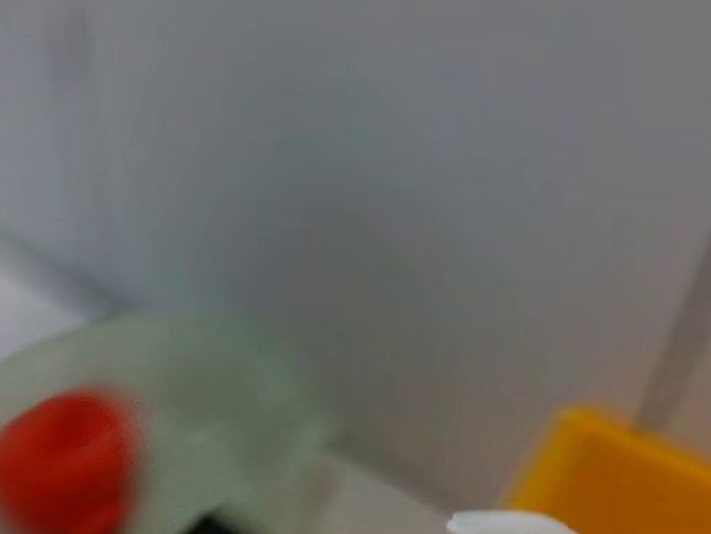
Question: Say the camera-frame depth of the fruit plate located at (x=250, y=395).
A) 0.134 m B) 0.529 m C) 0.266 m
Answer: B)

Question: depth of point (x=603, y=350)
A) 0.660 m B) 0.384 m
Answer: B)

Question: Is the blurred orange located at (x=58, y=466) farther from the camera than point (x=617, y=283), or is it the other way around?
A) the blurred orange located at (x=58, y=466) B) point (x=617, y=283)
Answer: A)

